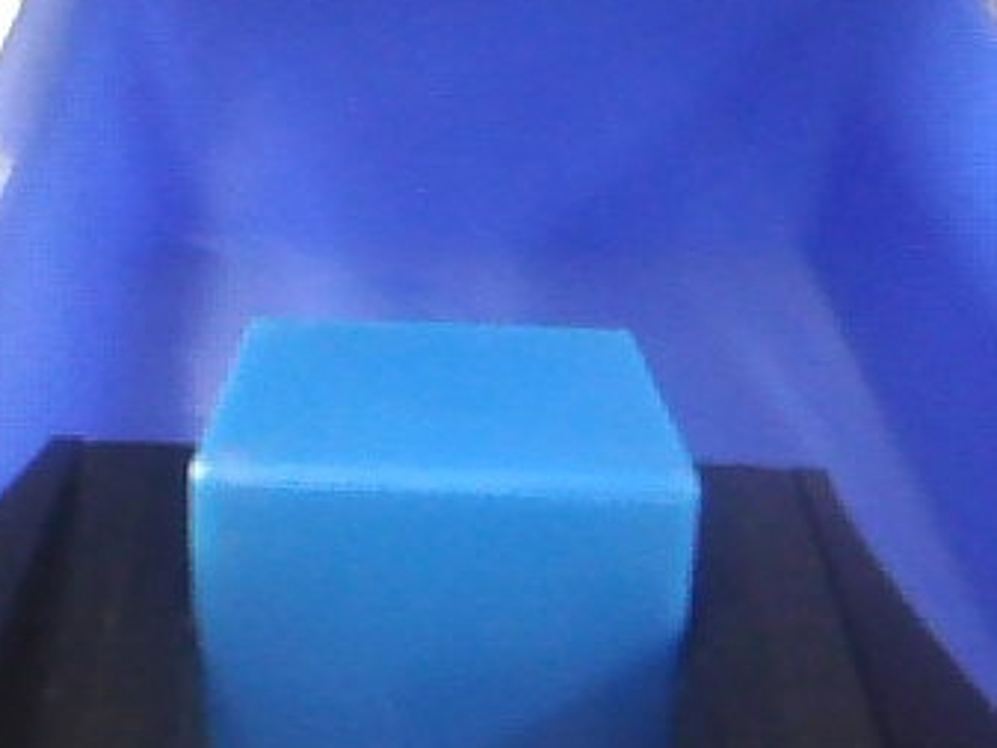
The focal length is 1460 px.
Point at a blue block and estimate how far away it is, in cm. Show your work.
Pixel: (445, 515)
Edge pixels: (198, 607), (682, 623)
Apparent size = √((682 - 198)² + (623 - 607)²) = 484 px
Physical size ≈ 3.3 cm
Depth = focal length · physical size / apparent size = 1460 · 3.3 / 484 = 10.0 cm
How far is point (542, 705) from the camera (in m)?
0.10
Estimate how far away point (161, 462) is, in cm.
10.8
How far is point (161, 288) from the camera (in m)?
0.64
